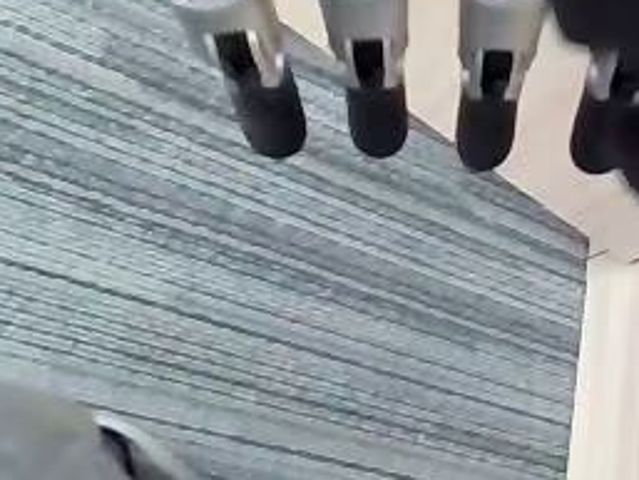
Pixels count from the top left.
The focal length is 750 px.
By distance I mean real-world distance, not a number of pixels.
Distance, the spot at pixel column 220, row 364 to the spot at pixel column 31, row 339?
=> 96 mm
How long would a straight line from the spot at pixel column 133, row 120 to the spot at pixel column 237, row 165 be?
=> 63 mm
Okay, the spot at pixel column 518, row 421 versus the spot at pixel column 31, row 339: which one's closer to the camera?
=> the spot at pixel column 31, row 339
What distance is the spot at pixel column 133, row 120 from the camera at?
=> 462 mm
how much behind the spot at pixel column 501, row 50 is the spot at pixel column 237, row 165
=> 336 mm
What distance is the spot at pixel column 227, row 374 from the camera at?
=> 434 mm
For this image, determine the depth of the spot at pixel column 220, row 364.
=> 435 mm
